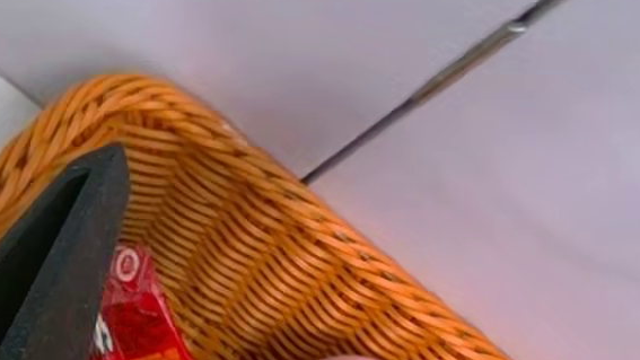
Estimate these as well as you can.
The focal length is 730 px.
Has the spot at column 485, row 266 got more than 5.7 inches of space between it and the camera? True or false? true
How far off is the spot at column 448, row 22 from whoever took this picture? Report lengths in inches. 7.6 inches
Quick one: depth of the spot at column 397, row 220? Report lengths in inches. 10.7 inches
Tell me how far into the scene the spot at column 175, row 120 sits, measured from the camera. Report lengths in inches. 10.2 inches
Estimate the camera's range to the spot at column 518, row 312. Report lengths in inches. 11.0 inches
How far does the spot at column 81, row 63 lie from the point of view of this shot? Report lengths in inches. 11.5 inches
